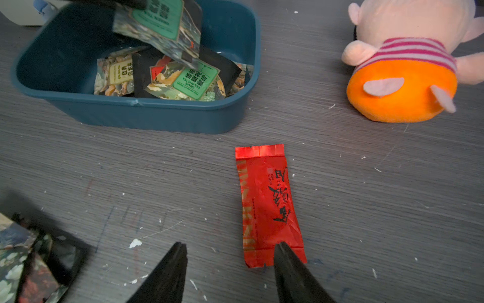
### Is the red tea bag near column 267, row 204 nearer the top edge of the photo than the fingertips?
Yes.

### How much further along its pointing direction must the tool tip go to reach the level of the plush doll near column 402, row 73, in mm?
Looks like 122 millimetres.

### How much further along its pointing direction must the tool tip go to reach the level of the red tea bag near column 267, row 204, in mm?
Looks like 61 millimetres.

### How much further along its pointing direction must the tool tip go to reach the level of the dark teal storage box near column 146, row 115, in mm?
Looks like 101 millimetres.

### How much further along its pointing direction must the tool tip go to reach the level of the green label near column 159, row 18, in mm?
Looks like 114 millimetres.

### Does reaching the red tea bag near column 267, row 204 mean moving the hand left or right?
The answer is right.

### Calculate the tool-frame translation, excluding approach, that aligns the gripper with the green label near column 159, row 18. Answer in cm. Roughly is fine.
It's 6 centimetres left and 12 centimetres up.

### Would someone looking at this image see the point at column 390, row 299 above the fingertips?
No.

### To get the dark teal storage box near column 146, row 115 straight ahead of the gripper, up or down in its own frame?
Shift up.

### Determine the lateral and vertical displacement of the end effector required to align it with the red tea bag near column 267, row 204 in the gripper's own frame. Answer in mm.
Move the gripper 31 millimetres right and 25 millimetres down.

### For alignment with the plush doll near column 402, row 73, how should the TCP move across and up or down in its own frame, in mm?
The alignment correction needed for the plush doll near column 402, row 73 in gripper coordinates is 166 millimetres right and 78 millimetres up.

